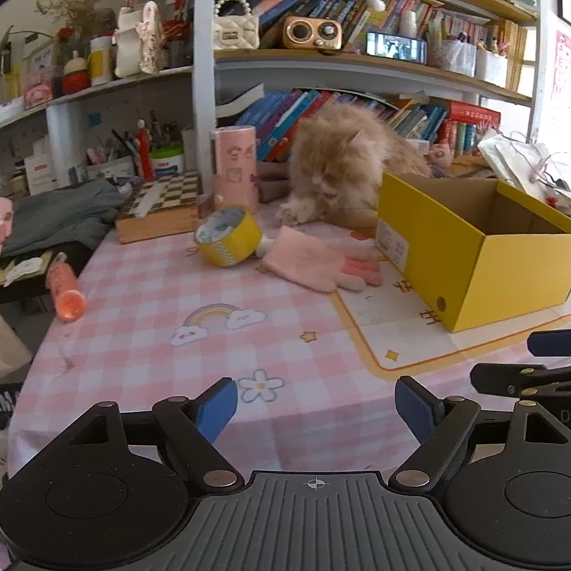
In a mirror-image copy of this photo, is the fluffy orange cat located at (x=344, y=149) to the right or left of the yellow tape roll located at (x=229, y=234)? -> left
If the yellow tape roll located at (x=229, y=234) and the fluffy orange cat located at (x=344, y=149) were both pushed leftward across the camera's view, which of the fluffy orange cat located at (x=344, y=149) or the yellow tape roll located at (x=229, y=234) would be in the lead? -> the yellow tape roll
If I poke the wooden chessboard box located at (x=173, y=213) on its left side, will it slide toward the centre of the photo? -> yes
